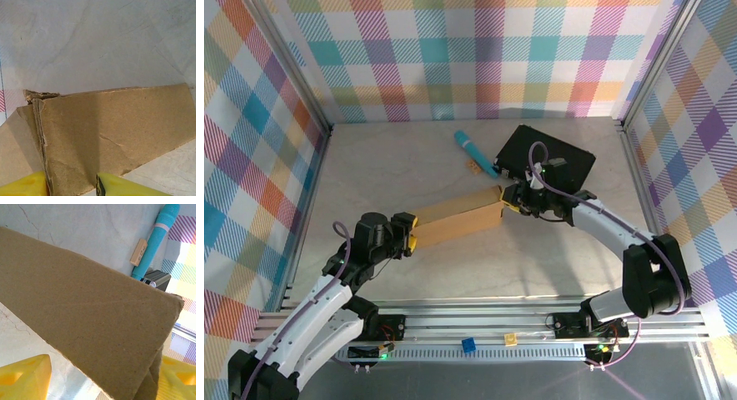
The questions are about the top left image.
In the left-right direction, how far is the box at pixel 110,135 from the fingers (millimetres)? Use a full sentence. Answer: Measured sideways from the fingers, the position of the box at pixel 110,135 is 23 mm right.
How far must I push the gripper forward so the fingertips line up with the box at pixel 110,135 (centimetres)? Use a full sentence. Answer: Counting only the direction the gripper points, the box at pixel 110,135 is ahead of the jaw tips by 3 cm.
